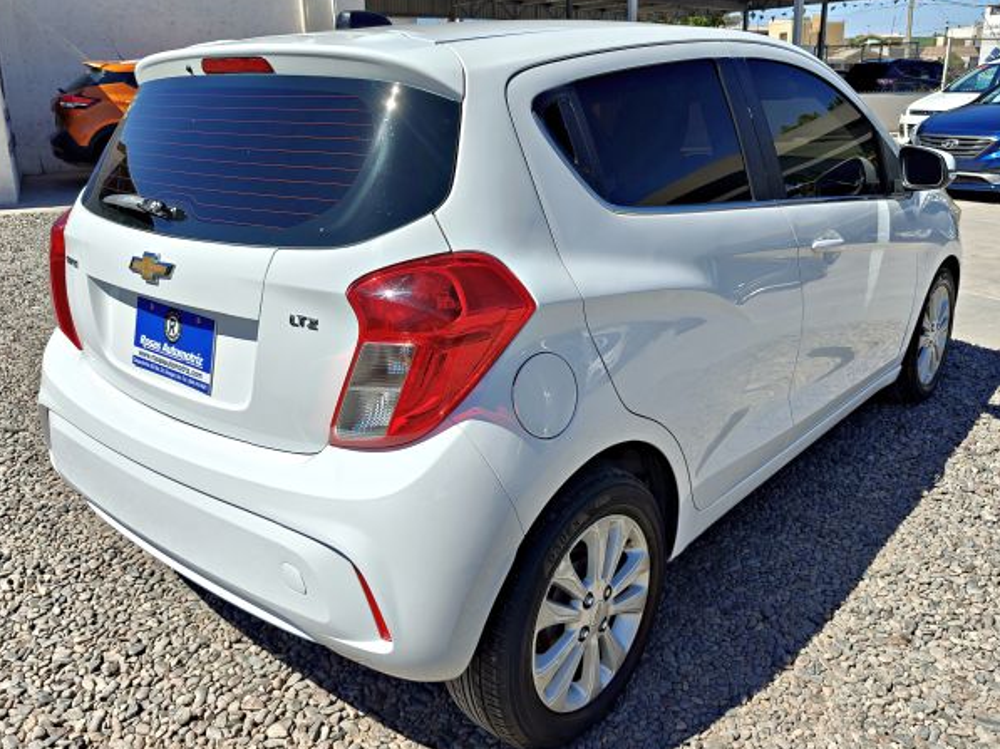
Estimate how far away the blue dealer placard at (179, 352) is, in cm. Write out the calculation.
Opposite edges: (134, 334), (214, 358)
True size: about 17.3 cm
Size in the image = sqrt((214 - 134)^2 + (358 - 334)^2) = 84 px
Focal length: about 820 px
Distance from the camera = focal length * true size / size in the image = 820 * 17.3 / 84 = 168.9 cm
